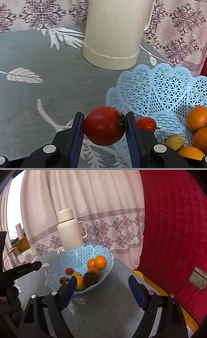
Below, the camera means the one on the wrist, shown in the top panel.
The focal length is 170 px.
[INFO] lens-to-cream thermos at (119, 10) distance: 0.276 metres
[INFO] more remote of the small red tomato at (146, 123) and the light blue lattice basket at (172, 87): the light blue lattice basket
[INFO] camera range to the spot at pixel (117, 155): 0.197 metres
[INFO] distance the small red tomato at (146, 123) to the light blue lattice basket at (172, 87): 0.098 metres
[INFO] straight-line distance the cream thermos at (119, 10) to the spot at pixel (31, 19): 0.322 metres
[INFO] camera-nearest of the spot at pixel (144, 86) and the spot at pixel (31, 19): the spot at pixel (144, 86)
